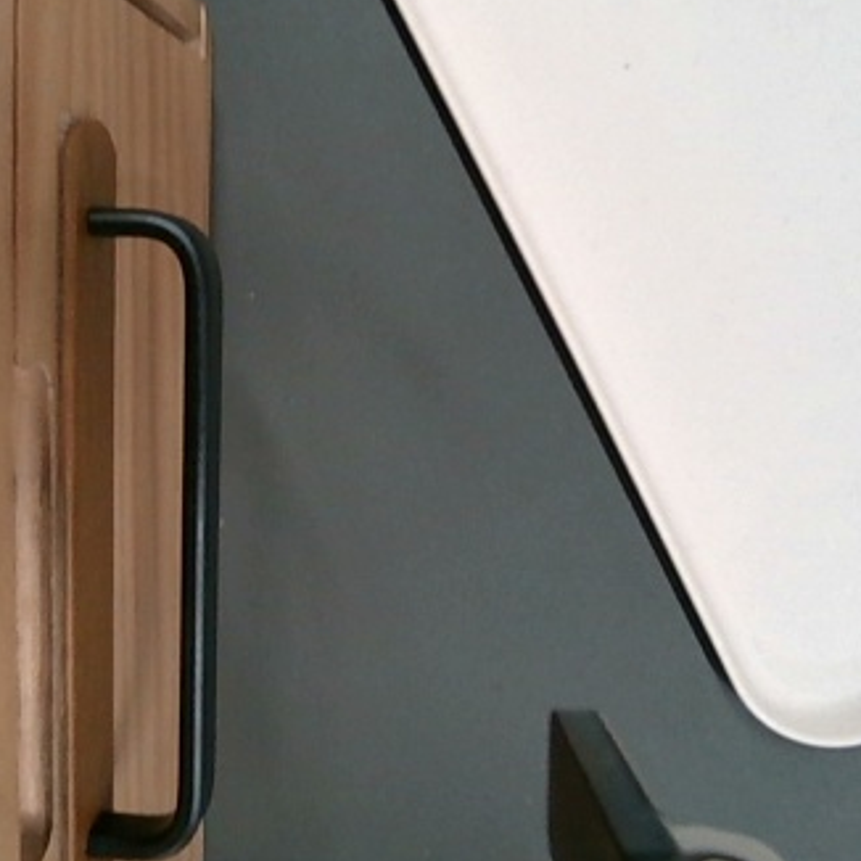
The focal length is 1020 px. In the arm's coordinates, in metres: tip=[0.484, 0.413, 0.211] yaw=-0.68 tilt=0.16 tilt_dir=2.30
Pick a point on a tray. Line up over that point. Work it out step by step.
Tray: at (769, 22)
Where the gripper would land: (374, 461)
Gap right in the picture ~ 0.134 m
Gap up in the picture ~ 0.149 m
Picture right, in the arm's axes = (cos(yaw), sin(yaw)) = (cos(-0.68), sin(-0.68)) = (0.778, -0.629)
Picture up, in the arm's axes = (-sin(yaw), cos(yaw)) = (0.629, 0.778)
Move = gap right * picture right + gap up * picture up = 0.134 * (0.778, -0.629) + 0.149 * (0.629, 0.778) = (0.198, 0.032) m
Goal = tip + move = (0.484, 0.413) + (0.198, 0.032) = (0.682, 0.445) m
Length of the move = sqrt(0.198**2 + 0.032**2) = 0.201 m
Lined up already (within 0.02 m)? 0.201 >= 0.02, so no
